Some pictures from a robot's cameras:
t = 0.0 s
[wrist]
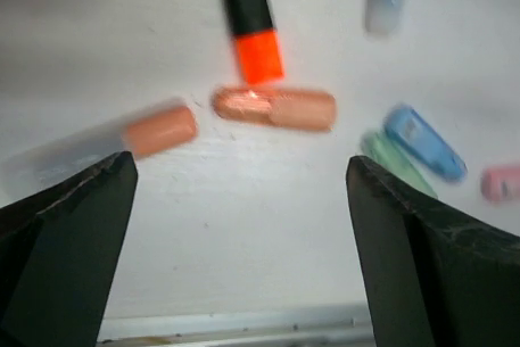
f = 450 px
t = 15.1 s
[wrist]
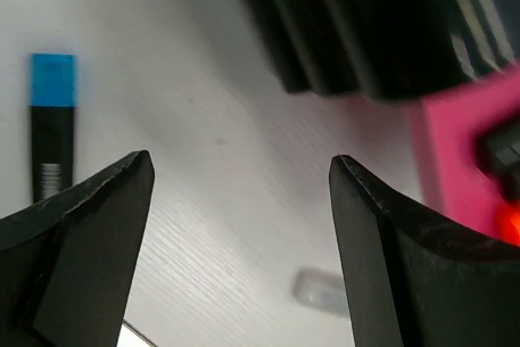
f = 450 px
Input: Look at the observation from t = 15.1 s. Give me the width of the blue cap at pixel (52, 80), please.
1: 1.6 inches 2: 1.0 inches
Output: 2
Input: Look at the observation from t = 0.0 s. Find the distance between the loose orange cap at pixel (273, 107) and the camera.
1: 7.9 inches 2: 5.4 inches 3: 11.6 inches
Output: 3
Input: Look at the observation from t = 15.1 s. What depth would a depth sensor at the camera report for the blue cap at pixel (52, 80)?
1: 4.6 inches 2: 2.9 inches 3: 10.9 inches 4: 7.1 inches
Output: 3
